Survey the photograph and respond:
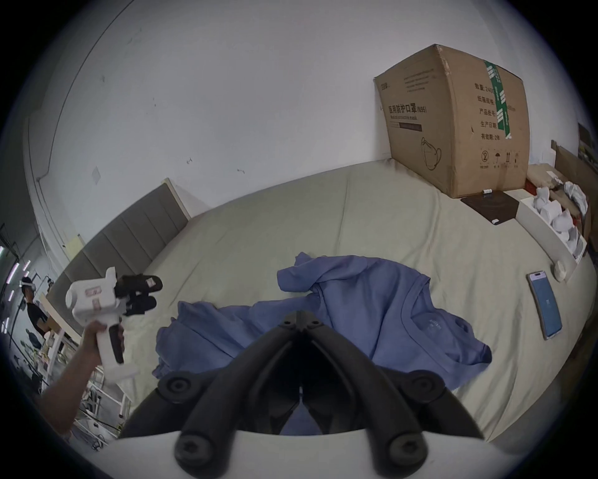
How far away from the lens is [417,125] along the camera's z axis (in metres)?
0.497

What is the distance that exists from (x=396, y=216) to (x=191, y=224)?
3.911 feet

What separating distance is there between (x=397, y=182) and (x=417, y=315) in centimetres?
56.9

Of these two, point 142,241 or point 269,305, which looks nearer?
point 269,305

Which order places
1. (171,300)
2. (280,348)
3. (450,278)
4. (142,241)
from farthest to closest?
(142,241) → (171,300) → (450,278) → (280,348)

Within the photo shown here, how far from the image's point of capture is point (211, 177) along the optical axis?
107.0 centimetres

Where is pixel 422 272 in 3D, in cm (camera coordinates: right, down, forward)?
(23.8, 6.3, 28.5)

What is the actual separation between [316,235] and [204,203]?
3.475 feet

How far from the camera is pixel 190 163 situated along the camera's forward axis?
3.303 feet

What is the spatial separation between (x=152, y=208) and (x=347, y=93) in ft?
4.492

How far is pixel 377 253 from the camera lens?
0.367m

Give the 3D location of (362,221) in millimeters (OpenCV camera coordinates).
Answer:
(179, -50, 476)

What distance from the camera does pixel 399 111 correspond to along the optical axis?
0.590m

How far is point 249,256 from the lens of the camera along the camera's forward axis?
0.516 m

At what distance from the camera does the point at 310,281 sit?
12.19 inches

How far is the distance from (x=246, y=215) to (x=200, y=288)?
1.391 feet

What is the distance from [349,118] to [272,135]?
45.3 cm

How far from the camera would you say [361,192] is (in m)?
0.630

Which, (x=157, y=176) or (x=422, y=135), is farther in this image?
(x=157, y=176)

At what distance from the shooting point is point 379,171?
0.761 meters

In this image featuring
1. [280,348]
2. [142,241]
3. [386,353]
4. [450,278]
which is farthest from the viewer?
[142,241]

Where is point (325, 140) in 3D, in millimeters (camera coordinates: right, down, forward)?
(154, -565, 904)
